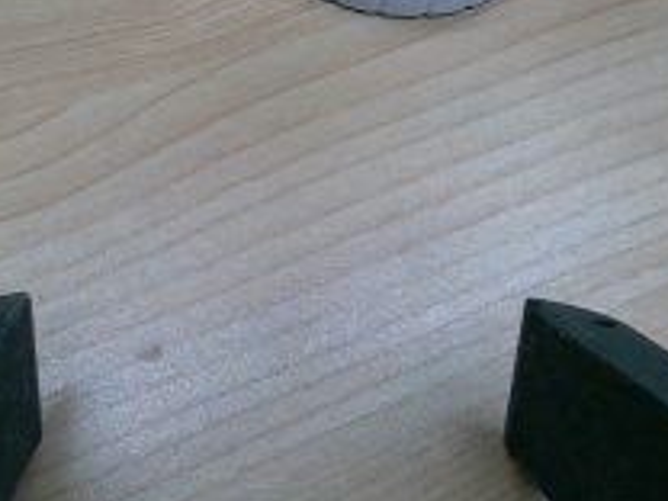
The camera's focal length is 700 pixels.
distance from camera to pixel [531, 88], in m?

0.187

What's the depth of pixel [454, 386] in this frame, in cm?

13.6

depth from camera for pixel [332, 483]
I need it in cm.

11.9

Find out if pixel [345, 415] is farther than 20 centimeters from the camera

no

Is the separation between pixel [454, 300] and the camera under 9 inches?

yes

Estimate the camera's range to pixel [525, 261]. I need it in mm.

157

